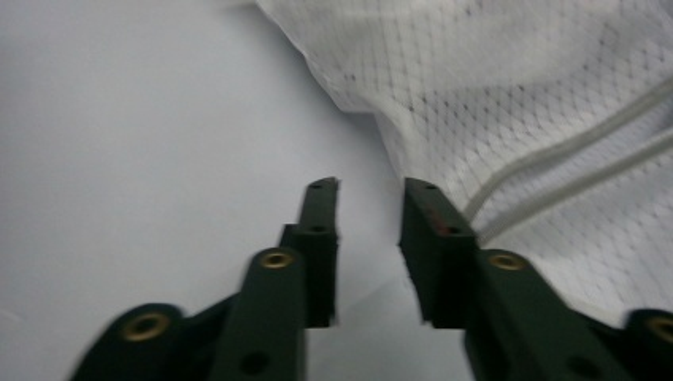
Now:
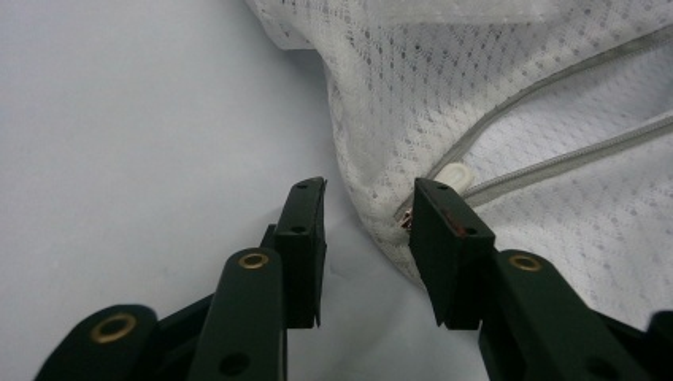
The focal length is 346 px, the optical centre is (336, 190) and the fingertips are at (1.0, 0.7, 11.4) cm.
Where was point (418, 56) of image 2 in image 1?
[466, 114]
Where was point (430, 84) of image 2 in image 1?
[479, 137]
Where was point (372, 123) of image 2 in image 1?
[428, 167]
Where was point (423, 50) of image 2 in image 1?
[469, 109]
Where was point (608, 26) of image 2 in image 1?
[620, 85]
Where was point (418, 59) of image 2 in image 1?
[466, 117]
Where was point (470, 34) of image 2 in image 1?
[504, 95]
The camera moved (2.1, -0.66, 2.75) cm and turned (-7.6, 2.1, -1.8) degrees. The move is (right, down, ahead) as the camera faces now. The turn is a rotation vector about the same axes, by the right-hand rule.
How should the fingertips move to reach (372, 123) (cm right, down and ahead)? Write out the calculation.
In image 1: (428, 167)
Lens distortion: small
With the camera's turn undone = (428, 167) rotated by (7.6, -2.1, 1.8) degrees = (417, 123)
Shift in x = 417 - 372 = 45 px
Pixels from centre = 417 - 336 = 81 px
Depth = (focal length · move right - pixels from centre · move ahead) / shift = (346 · 2.1 - 81 · 2.75) / 45 = (726.6 - 222.75) / 45 = 503.85 / 45 = 11.2 cm
Right of the camera = (x - centre x) · depth / focal length = (372 - 336) · 11.2 / 346 = 1.2 cm
Down from the camera = (y - centre y) · depth / focal length = (123 - 190) · 11.2 / 346 = -2.2 cm
From the fingertips = (right, down, depth) - fingertips = (1.2, -2.2, 11.2) - (1.0, 0.7, 11.4) = (0.2, -2.9, -0.2) cm
Between the fingers? no
